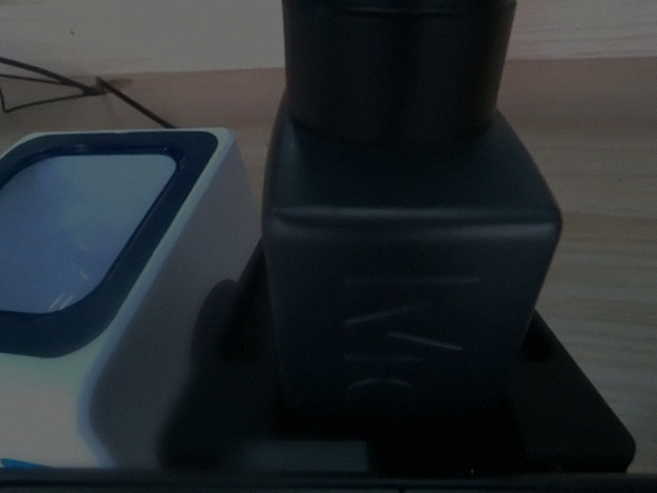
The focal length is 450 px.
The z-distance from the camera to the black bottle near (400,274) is 0.058 m.
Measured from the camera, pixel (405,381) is 0.070 m away.
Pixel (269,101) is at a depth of 0.376 m.
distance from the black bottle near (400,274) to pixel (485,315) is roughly 0.014 m
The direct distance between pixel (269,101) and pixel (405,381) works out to 0.343 m.
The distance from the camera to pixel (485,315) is 0.062 m.
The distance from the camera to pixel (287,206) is 0.056 m.
